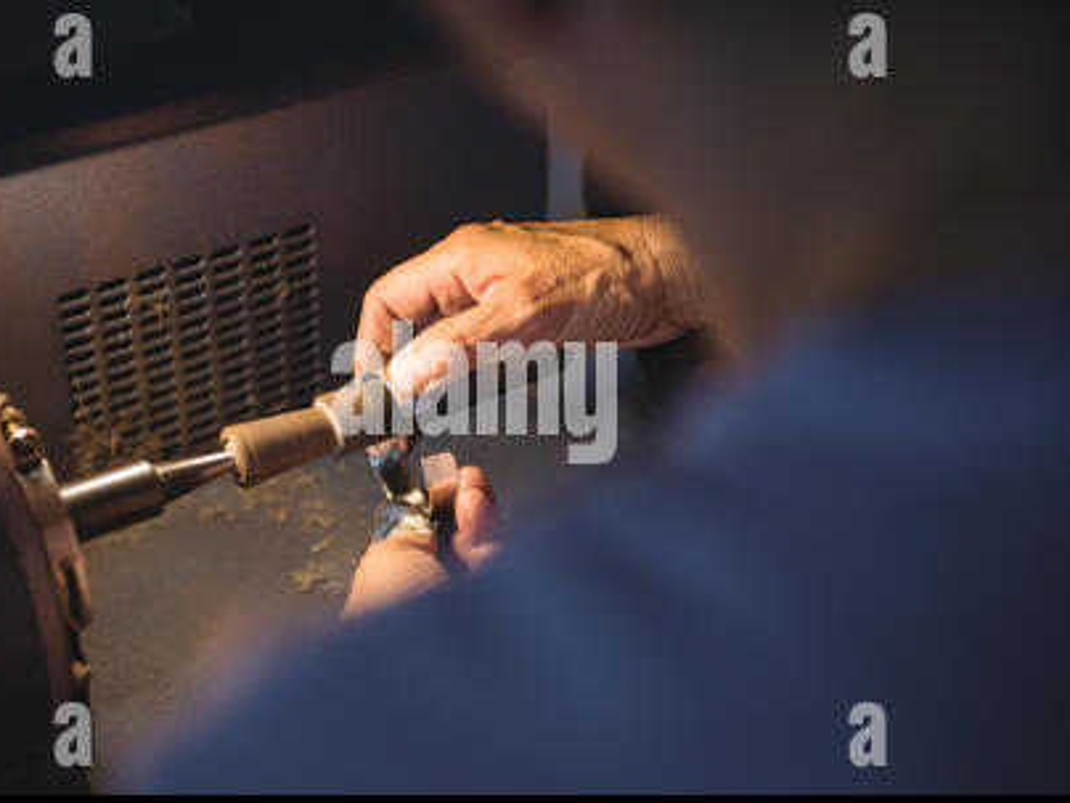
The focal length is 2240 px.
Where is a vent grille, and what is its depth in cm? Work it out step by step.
Position in the image: (192, 348)
Endpoints: (72, 412), (316, 284)
Size in the image = √((316 − 72)² + (412 − 284)²) = 276 px
True size ≈ 14.5 cm
Depth = focal length × true size ÷ size in the image = 2240 × 14.5 ÷ 276 = 117.7 cm
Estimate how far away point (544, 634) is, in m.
0.897
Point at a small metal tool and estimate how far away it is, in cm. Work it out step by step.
Position in the image: (136, 491)
Endpoints: (70, 515), (231, 459)
Size in the image = √((231 − 70)² + (515 − 459)²) = 170 px
True size ≈ 7.2 cm
Depth = focal length × true size ÷ size in the image = 2240 × 7.2 ÷ 170 = 94.9 cm
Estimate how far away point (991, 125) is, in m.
0.982
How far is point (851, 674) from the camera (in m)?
0.897
